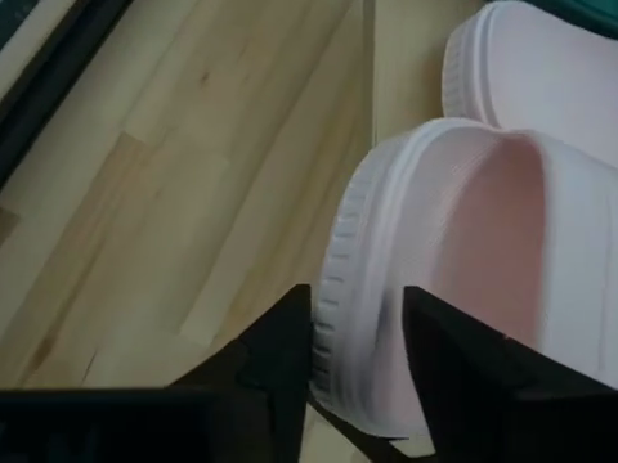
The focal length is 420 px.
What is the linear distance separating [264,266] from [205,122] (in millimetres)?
109

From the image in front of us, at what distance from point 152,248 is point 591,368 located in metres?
0.243

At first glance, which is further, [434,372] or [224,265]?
[224,265]

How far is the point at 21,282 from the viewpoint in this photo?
0.243 metres

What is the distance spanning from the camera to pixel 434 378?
0.274 feet

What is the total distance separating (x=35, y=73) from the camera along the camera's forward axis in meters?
0.246

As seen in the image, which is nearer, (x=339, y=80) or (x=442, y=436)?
(x=442, y=436)

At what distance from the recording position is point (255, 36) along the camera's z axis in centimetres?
30.8

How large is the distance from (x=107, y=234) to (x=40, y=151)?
0.203 feet

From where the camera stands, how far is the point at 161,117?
28.0cm

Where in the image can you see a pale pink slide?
(523,245)

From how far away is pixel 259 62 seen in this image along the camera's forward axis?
308 millimetres

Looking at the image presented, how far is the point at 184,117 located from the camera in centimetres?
28.6

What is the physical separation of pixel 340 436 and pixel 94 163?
0.259m

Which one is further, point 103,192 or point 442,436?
point 103,192

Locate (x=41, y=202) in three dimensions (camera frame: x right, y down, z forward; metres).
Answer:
(-0.159, -0.017, 0.250)

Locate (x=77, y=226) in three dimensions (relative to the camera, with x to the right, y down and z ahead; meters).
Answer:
(-0.141, -0.003, 0.257)

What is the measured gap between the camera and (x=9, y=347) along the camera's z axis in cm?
23.8
